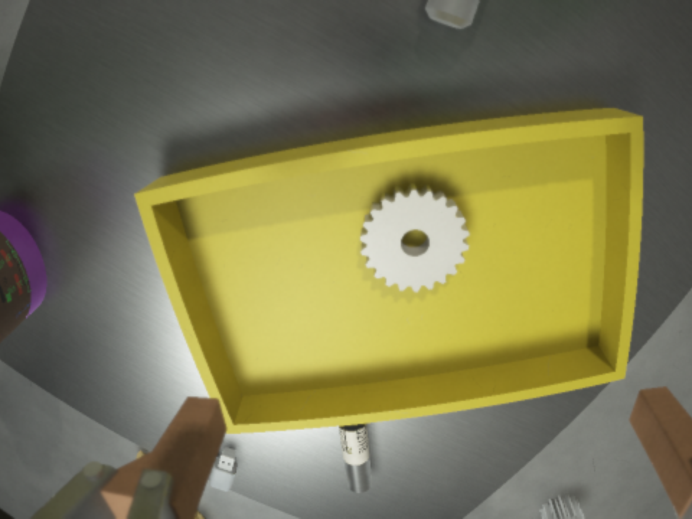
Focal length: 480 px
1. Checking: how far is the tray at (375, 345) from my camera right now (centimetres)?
21.8
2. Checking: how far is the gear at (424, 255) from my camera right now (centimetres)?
18.8
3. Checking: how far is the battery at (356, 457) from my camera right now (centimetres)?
23.4
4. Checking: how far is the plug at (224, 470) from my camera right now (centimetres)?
25.2
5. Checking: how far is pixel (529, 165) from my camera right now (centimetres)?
17.9
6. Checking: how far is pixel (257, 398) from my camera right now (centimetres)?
23.1
